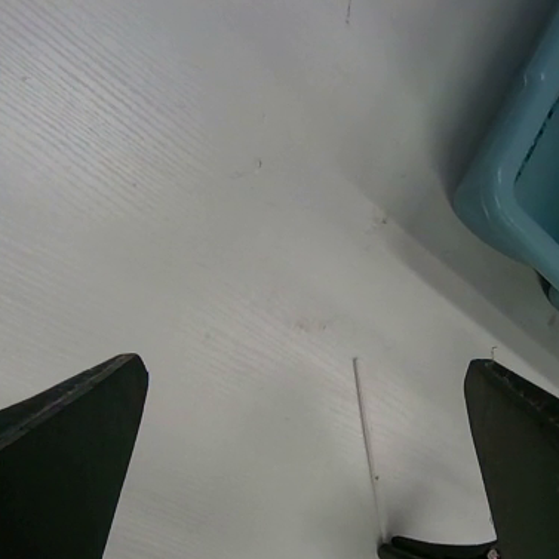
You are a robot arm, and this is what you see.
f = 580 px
(1) Which way should the end effector shift to line up with the tray at x=497, y=190, left or right?
Solution: Right.
(2) fingertips to the tray at x=497, y=190, forward component along the gripper's axis only?
Solution: Roughly 165 millimetres.
